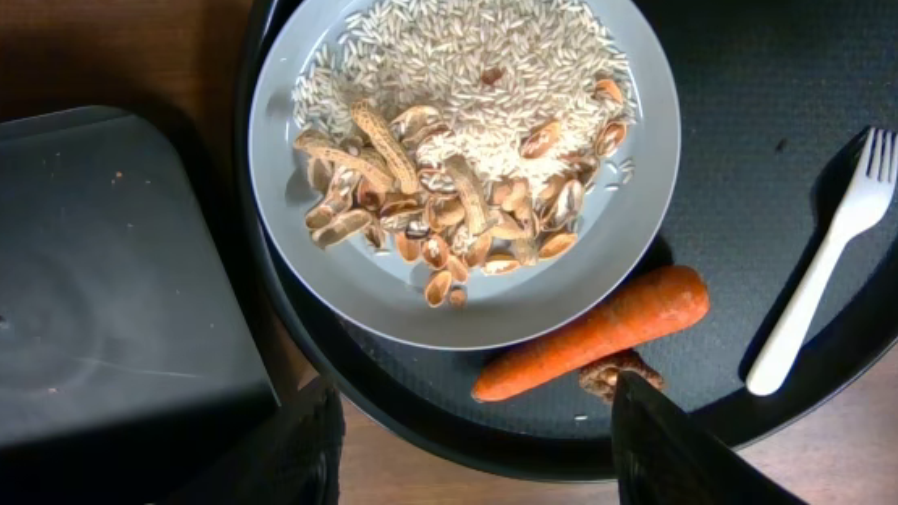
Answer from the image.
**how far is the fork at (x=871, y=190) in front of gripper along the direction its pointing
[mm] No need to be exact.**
roughly 172 millimetres

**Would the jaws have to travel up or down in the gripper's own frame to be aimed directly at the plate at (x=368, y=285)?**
down

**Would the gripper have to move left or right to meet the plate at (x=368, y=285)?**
left

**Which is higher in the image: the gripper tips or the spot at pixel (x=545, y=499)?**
the gripper tips

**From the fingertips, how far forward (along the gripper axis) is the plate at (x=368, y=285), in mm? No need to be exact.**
roughly 145 millimetres

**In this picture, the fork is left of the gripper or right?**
right

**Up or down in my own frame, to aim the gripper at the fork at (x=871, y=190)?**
down

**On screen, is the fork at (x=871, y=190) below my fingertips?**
no

